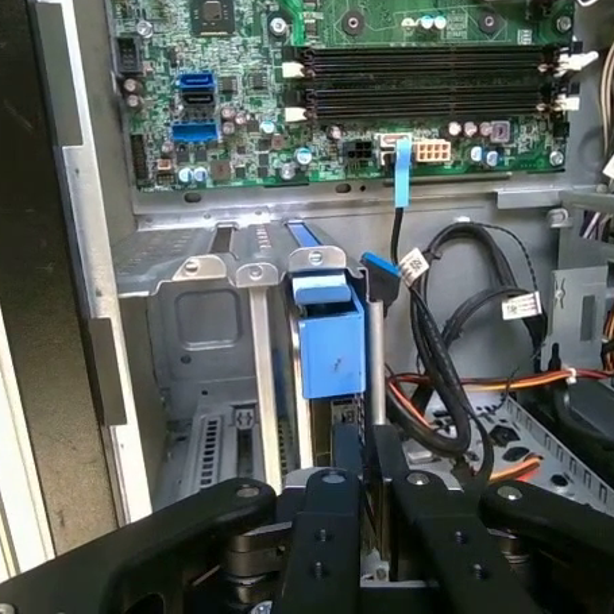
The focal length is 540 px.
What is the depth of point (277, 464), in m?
0.179
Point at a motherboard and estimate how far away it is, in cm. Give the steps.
Position in the image: (266, 74)
Opposite edges: (118, 78), (560, 78)
Size in pixels = 560 − 118 = 442 px
Physical size ≈ 23.5 cm
Depth = focal length × physical size / size in pixels = 540 × 23.5 / 442 = 28.7 cm
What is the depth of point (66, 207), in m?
0.132
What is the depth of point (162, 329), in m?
0.312
